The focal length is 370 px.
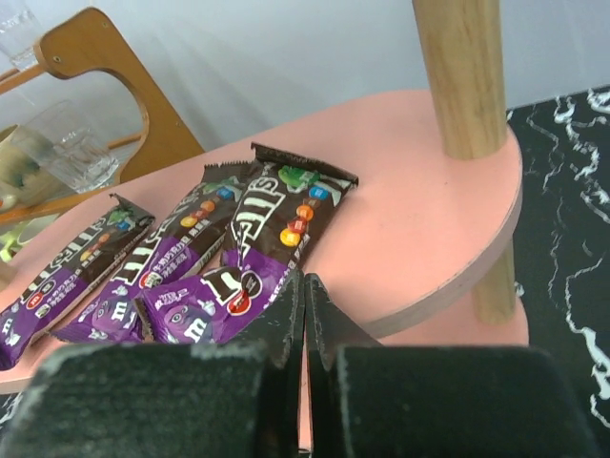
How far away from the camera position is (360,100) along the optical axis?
255mm

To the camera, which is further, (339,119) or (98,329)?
(339,119)

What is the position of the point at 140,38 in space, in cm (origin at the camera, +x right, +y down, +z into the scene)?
(-22.7, -26.2, 49.8)

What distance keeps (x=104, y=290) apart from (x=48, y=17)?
497mm

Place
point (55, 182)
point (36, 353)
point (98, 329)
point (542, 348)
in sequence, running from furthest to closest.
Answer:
point (55, 182), point (542, 348), point (36, 353), point (98, 329)

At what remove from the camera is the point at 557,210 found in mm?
360

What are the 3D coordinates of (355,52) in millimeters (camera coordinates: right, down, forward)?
(59, -227, 466)

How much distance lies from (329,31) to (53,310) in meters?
0.414

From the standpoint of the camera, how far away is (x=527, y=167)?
0.410 metres

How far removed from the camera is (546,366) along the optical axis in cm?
3.4

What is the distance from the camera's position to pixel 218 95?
54.6 cm

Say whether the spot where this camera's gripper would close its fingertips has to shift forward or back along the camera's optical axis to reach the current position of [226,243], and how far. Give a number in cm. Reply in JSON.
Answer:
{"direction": "forward", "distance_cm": 2.9}

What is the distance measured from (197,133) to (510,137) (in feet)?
1.726

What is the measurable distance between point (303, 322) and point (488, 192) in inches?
4.11

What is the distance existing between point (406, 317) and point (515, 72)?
44.7cm

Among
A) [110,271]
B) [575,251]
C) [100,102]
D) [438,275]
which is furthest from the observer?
[100,102]

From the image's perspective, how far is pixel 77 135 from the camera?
442 millimetres

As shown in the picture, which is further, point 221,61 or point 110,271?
point 221,61

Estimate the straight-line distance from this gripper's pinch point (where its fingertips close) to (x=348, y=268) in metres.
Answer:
0.020

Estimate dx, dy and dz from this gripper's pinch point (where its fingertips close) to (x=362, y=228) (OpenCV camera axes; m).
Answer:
(0.026, -0.021, 0.019)

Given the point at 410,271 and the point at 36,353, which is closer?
the point at 410,271

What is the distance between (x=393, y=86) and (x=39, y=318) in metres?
0.456

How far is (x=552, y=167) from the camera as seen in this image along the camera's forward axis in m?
0.396

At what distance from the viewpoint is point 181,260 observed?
0.615ft

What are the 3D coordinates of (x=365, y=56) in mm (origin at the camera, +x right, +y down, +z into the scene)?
(72, -223, 469)

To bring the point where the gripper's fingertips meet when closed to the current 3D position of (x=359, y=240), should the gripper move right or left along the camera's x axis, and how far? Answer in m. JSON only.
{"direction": "right", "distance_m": 0.024}

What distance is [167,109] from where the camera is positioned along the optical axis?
1.583 ft
